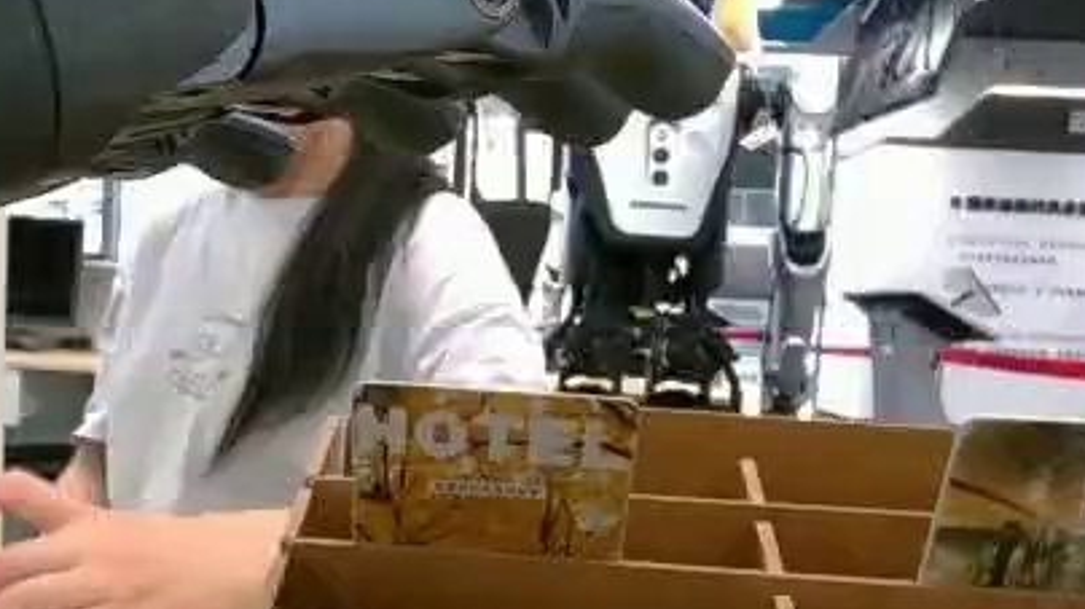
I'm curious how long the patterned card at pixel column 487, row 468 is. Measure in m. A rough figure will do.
Roughly 0.05m

